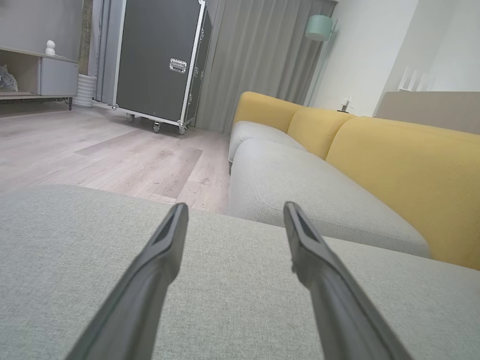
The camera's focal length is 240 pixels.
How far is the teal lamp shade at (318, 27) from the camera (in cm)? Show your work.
Real span ≈ 29.9 cm
Edges: (306, 25), (332, 30)
Span in pixels = √((332 - 306)² + (30 - 25)²) = 26 px
Depth = focal length × real span / span in pixels = 240 × 29.9 / 26 = 276.0 cm
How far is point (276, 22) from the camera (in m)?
3.196
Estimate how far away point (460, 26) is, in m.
1.447
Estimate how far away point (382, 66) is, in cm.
178.3
